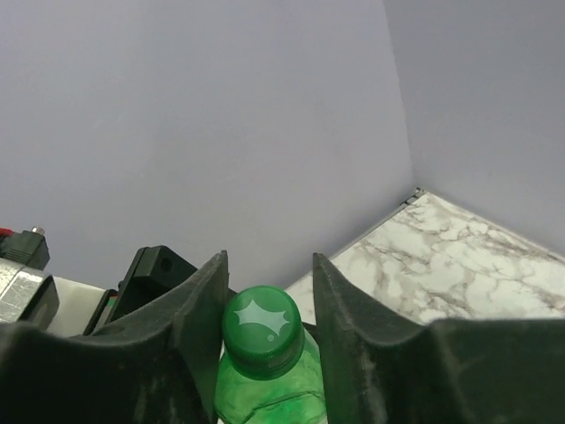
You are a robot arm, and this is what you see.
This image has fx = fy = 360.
### How far do you reckon the spot at (391, 301) is from the spot at (275, 179) in mm? Roughly is fine.
344 millimeters

### Checking: how far is the spot at (275, 179) from my camera right now in mm? Roughly is fine.
724 millimeters

### Please compute the straight-line distance between the spot at (141, 212) and the spot at (229, 314). I need it in mm. Roughly is fine.
544 millimeters

### Could you check which is nearer to the camera, the spot at (143, 155) or the spot at (391, 301)?
The spot at (143, 155)

### depth from camera for the spot at (438, 37)
I need it in mm. Roughly is fine.
626 millimeters

### Distance from camera: which is greater, the spot at (141, 212) or the spot at (229, 314)?
The spot at (141, 212)

